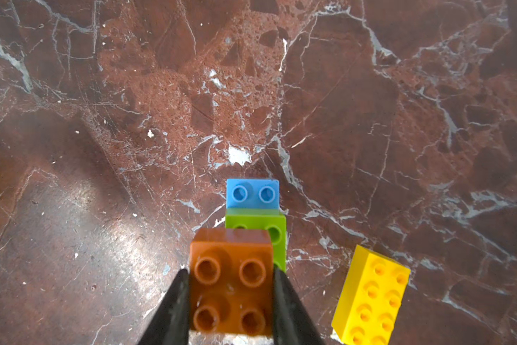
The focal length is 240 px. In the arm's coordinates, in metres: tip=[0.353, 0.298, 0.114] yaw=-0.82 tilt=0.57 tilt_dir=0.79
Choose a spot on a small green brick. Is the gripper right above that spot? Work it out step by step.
Small green brick: at (270, 222)
Going straight down, the gripper lands at: (231, 279)
Gap right in the picture ≈ 0.019 m
Gap up in the picture ≈ 0.016 m
Picture right, in the arm's axes = (cos(yaw), sin(yaw)) = (cos(-0.82), sin(-0.82)) = (0.682, -0.731)
Picture up, in the arm's axes = (-sin(yaw), cos(yaw)) = (0.731, 0.682)
Move = gap right × picture right + gap up × picture up = 0.019 × (0.682, -0.731) + 0.016 × (0.731, 0.682) = (0.025, -0.003) m
Goal = tip + move = (0.353, 0.298) + (0.025, -0.003) = (0.378, 0.295) m
Distance to move = √(0.025² + (-0.003)²) = 0.025 m
Lined up (within 0.02 m)? 0.025 ≥ 0.02, so no
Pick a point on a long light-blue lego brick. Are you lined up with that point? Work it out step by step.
Long light-blue lego brick: at (249, 193)
Going straight down, the gripper lands at: (231, 279)
Gap right in the picture ≈ 0.009 m
Gap up in the picture ≈ 0.029 m
Picture right, in the arm's axes = (cos(yaw), sin(yaw)) = (cos(-0.82), sin(-0.82)) = (0.682, -0.731)
Picture up, in the arm's axes = (-sin(yaw), cos(yaw)) = (0.731, 0.682)
Move = gap right × picture right + gap up × picture up = 0.009 × (0.682, -0.731) + 0.029 × (0.731, 0.682) = (0.027, 0.013) m
Goal = tip + move = (0.353, 0.298) + (0.027, 0.013) = (0.380, 0.311) m
Distance to move = √(0.027² + 0.013²) = 0.030 m
Lined up (within 0.02 m)? 0.030 ≥ 0.02, so no
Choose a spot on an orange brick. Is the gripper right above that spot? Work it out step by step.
Orange brick: at (231, 263)
Going straight down, the gripper lands at: (231, 279)
Gap right in the picture ≈ 0.000 m
Gap up in the picture ≈ 0.008 m
Picture right, in the arm's axes = (cos(yaw), sin(yaw)) = (cos(-0.82), sin(-0.82)) = (0.682, -0.731)
Picture up, in the arm's axes = (-sin(yaw), cos(yaw)) = (0.731, 0.682)
Move = gap right × picture right + gap up × picture up = 0.000 × (0.682, -0.731) + 0.008 × (0.731, 0.682) = (0.006, 0.005) m
Goal = tip + move = (0.353, 0.298) + (0.006, 0.005) = (0.359, 0.303) m
Distance to move = √(0.006² + 0.005²) = 0.008 m
Lined up (within 0.02 m)? 0.008 < 0.02, so yes
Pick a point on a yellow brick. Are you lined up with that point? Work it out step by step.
Yellow brick: at (375, 284)
Going straight down, the gripper lands at: (231, 279)
Gap right in the picture ≈ 0.104 m
Gap up in the picture ≈ -0.035 m
Picture right, in the arm's axes = (cos(yaw), sin(yaw)) = (cos(-0.82), sin(-0.82)) = (0.682, -0.731)
Picture up, in the arm's axes = (-sin(yaw), cos(yaw)) = (0.731, 0.682)
Move = gap right × picture right + gap up × picture up = 0.104 × (0.682, -0.731) + (-0.035) × (0.731, 0.682) = (0.045, -0.100) m
Goal = tip + move = (0.353, 0.298) + (0.045, -0.100) = (0.398, 0.198) m
Distance to move = √(0.045² + (-0.100)²) = 0.110 m
Lined up (within 0.02 m)? 0.110 ≥ 0.02, so no
